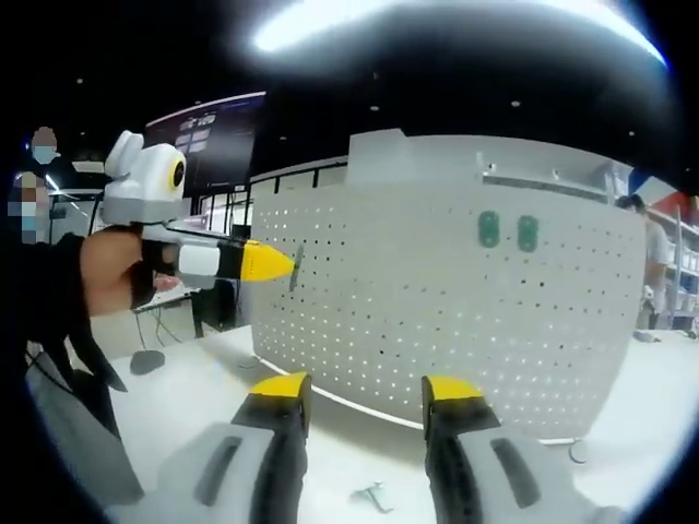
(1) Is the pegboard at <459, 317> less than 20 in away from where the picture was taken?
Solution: yep
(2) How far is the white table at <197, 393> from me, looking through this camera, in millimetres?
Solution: 298 mm
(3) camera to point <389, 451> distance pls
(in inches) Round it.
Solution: 10 in
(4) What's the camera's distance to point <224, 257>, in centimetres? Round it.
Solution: 15 cm
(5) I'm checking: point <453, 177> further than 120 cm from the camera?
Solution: yep
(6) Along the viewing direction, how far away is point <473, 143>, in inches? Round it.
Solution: 91 in
